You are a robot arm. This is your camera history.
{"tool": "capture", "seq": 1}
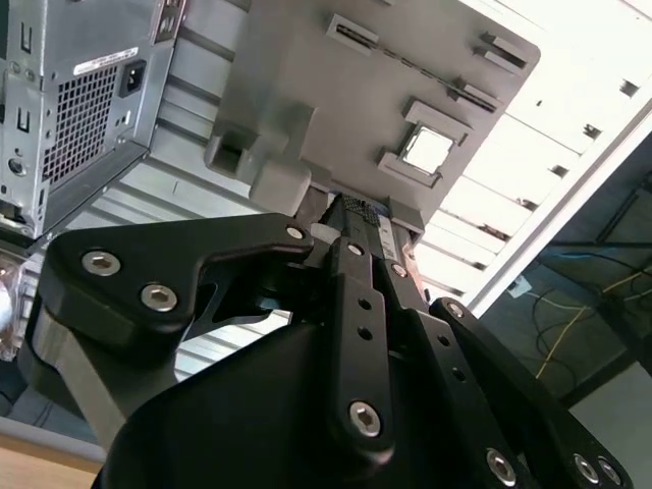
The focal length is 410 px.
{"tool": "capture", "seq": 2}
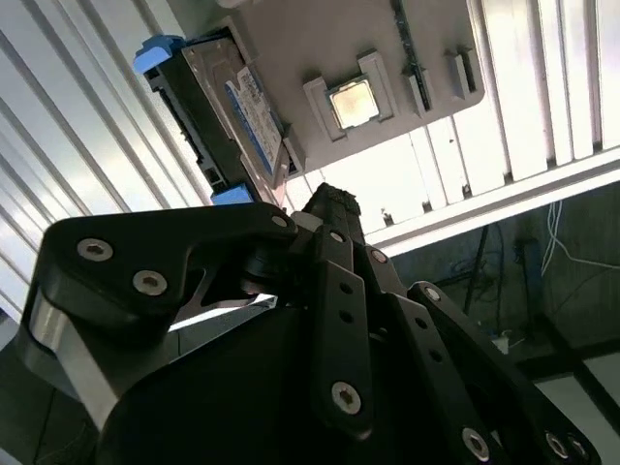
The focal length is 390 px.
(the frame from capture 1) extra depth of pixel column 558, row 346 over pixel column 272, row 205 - 138.6cm
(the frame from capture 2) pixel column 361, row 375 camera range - 7.3cm
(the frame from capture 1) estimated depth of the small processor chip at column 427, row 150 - 34.1cm
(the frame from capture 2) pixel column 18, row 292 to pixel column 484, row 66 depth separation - 12.3cm
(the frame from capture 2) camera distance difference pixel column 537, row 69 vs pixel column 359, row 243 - 18.1cm
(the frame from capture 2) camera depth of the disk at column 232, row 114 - 20.3cm
